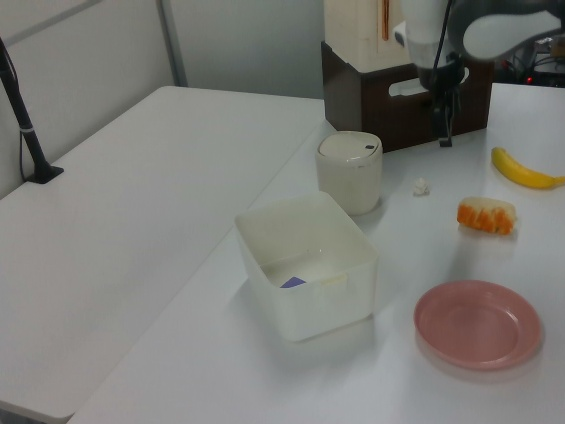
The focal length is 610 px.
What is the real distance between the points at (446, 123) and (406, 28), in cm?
17.1
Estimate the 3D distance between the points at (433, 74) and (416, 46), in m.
0.063
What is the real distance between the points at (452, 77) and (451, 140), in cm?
12.4
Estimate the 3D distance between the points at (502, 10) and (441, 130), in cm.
28.4
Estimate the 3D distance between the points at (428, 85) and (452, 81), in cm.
3.9
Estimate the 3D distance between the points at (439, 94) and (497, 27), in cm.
22.4
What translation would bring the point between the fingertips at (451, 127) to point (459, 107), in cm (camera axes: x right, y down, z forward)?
1.8, -3.9, 1.3
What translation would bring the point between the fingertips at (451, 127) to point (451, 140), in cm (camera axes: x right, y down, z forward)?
-0.9, 3.1, -4.3
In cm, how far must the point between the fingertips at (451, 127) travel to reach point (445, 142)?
6.0
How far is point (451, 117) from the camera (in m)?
1.037
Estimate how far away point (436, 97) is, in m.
1.014
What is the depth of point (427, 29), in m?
0.907
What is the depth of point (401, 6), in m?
0.899
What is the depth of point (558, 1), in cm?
76.3
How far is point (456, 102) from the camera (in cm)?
111.7
